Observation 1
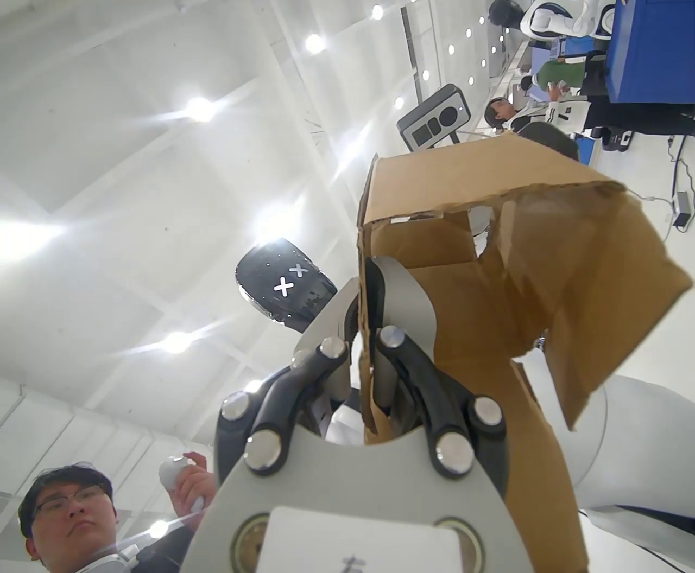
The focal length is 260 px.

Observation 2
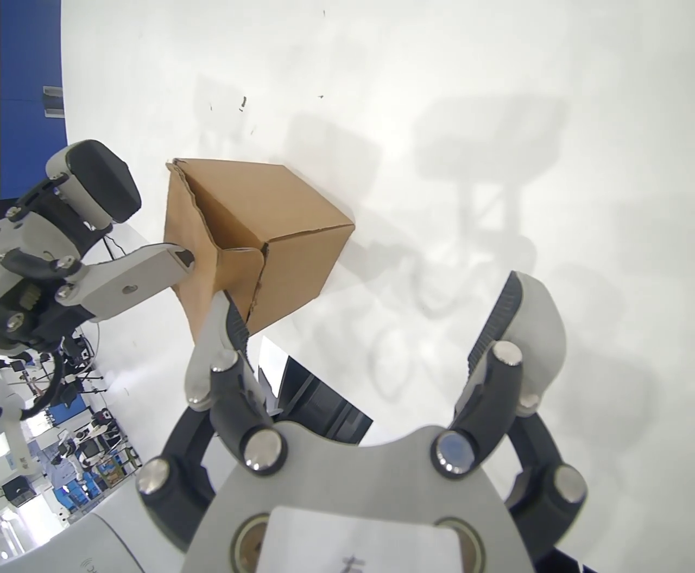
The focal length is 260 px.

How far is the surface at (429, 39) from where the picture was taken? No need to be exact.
Depth: 13 cm.
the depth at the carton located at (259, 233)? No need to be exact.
Around 12 cm.
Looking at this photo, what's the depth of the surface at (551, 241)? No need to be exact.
I'd estimate 13 cm.
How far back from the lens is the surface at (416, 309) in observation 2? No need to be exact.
I'd estimate 18 cm.
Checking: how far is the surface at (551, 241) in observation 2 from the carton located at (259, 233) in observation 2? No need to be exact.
I'd say 14 cm.
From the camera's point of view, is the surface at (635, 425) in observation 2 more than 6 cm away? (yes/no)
Yes
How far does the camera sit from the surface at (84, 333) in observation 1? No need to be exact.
Close to 284 cm.
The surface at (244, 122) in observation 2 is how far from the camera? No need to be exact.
That's 21 cm.
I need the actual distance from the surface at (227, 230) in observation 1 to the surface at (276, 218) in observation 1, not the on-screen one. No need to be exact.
73 cm
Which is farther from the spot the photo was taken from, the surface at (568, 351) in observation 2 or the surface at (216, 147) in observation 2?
The surface at (216, 147) in observation 2, by depth.
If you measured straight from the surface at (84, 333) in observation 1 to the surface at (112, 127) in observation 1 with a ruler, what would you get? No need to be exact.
242 cm
